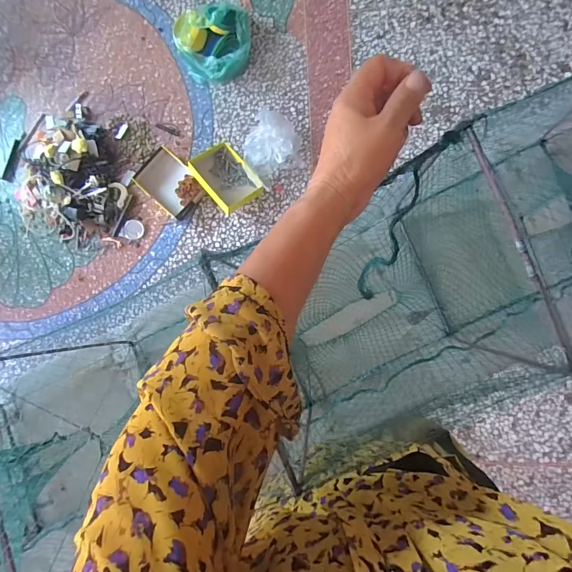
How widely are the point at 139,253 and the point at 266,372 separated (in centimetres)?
121.3

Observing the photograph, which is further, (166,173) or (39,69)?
(39,69)

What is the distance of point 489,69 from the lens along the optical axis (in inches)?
47.61

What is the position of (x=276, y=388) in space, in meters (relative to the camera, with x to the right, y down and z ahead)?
(-0.006, 0.064, 0.234)

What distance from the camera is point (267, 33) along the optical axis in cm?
131.2

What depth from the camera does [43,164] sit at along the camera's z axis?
1.328 m

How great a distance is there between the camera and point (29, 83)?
1440 millimetres

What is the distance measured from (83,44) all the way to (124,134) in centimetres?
42.7

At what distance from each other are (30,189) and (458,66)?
5.096 feet

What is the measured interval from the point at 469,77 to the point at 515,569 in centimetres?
140.5

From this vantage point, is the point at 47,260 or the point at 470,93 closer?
the point at 470,93

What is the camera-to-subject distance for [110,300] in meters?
1.301

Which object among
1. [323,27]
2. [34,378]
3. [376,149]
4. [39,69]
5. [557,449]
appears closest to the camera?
[376,149]

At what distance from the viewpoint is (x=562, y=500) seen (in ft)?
3.558

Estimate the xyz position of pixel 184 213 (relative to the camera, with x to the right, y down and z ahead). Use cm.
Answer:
(-35.1, -25.2, 129.3)

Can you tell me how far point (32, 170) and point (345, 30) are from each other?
1217 millimetres

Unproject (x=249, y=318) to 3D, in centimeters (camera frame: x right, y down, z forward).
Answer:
(-2.2, 1.9, 22.6)

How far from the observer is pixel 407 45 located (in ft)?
4.125

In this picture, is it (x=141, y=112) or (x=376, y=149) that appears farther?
(x=141, y=112)

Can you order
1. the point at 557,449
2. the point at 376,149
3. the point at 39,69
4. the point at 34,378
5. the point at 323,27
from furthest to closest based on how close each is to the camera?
1. the point at 39,69
2. the point at 323,27
3. the point at 557,449
4. the point at 34,378
5. the point at 376,149

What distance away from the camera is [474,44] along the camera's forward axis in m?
1.222

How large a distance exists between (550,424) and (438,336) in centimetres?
90.8

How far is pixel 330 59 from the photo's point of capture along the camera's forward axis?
1.276 m
